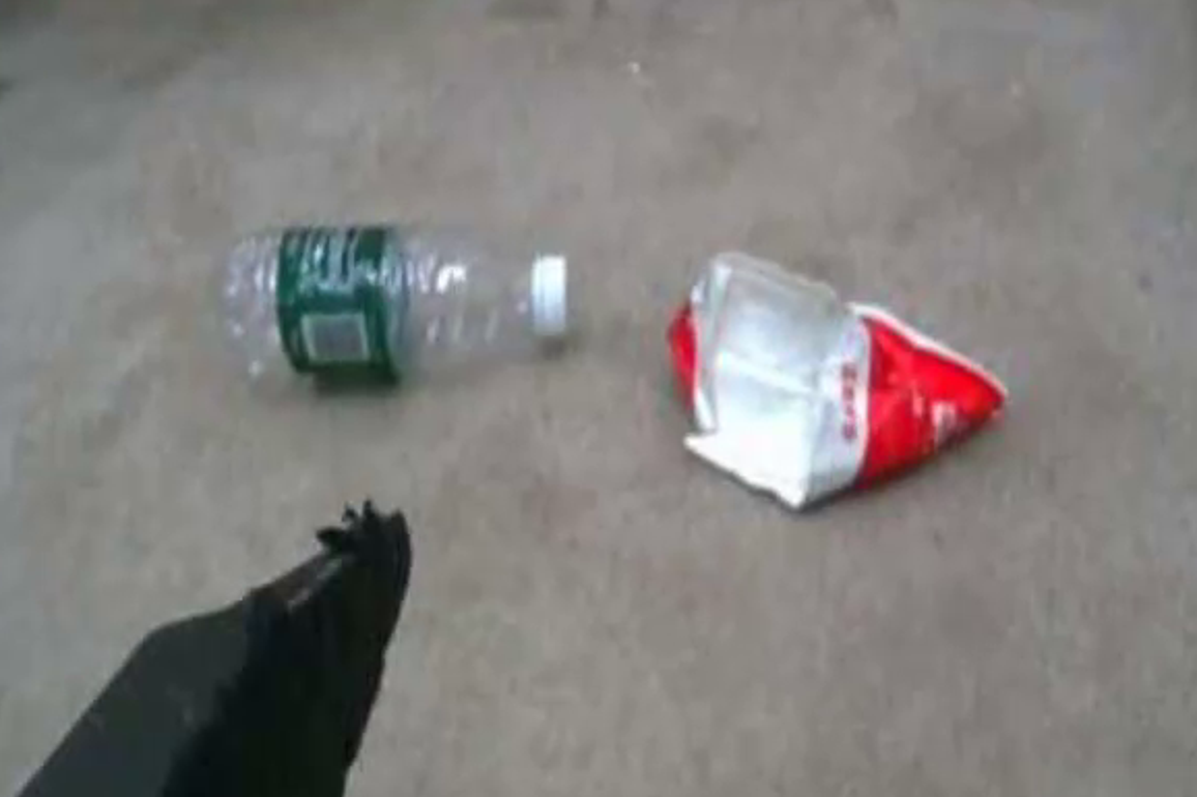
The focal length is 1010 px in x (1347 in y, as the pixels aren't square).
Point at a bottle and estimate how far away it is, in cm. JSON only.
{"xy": [357, 299], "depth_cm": 51.1}
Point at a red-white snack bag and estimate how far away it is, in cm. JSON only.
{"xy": [819, 398], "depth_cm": 45.8}
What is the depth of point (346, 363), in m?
0.53
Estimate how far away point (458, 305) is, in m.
0.53
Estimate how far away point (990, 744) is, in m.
0.38
